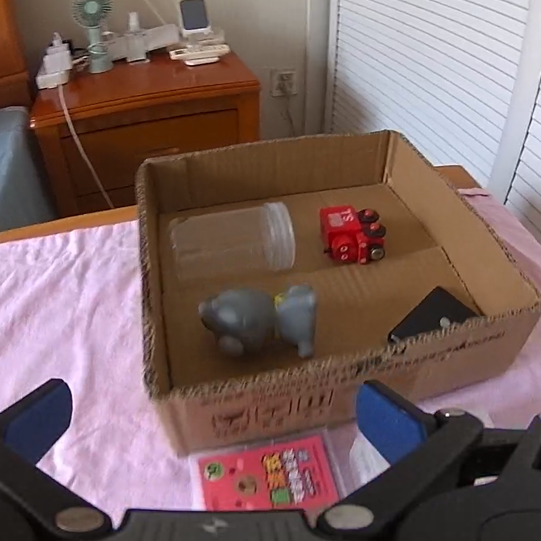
The width across the red toy car works out to 5 cm.
